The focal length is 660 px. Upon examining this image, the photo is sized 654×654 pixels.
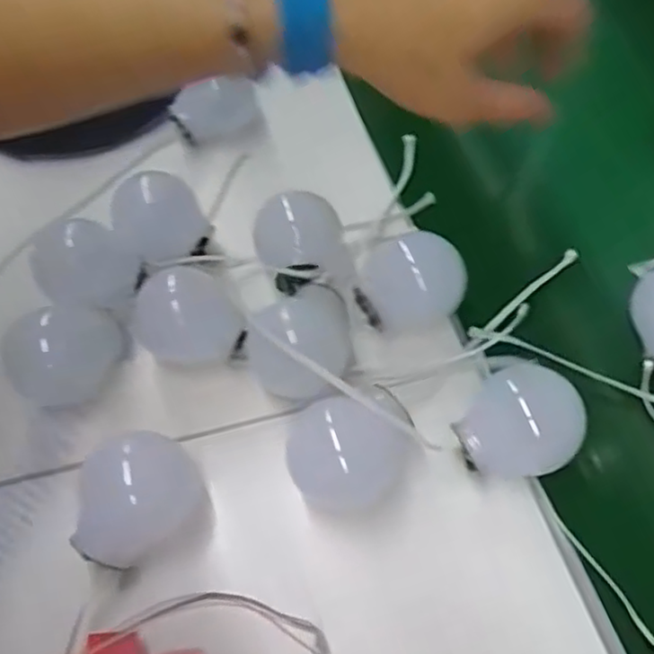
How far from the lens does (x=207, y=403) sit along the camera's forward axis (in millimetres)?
411

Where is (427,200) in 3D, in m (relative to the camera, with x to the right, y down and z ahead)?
(0.077, -0.098, 0.511)

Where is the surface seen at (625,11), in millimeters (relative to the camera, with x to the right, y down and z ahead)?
(385, -407, 852)

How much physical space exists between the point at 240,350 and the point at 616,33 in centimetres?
75.4

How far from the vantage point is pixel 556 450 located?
35.6 centimetres

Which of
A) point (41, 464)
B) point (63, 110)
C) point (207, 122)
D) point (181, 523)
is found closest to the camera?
point (63, 110)

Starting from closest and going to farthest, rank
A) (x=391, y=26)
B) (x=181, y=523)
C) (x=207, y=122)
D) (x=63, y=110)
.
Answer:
(x=391, y=26), (x=63, y=110), (x=181, y=523), (x=207, y=122)

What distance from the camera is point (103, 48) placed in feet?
0.903

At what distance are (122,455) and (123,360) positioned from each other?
0.288ft

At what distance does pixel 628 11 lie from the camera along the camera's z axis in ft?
2.782

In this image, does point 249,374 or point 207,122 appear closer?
point 249,374

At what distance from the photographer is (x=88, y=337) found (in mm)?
405

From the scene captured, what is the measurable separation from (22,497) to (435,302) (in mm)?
282

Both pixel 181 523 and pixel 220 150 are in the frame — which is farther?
pixel 220 150

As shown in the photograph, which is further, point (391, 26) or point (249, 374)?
point (249, 374)

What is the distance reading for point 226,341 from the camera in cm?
41.5

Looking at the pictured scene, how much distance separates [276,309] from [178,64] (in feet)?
0.505

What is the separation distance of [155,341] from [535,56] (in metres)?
0.266

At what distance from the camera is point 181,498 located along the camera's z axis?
0.353 meters

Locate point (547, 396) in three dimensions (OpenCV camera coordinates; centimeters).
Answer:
(11.9, 3.7, 35.5)

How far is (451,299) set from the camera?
17.09 inches

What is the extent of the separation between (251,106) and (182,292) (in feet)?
0.700

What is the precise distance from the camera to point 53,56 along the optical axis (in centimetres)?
27.9
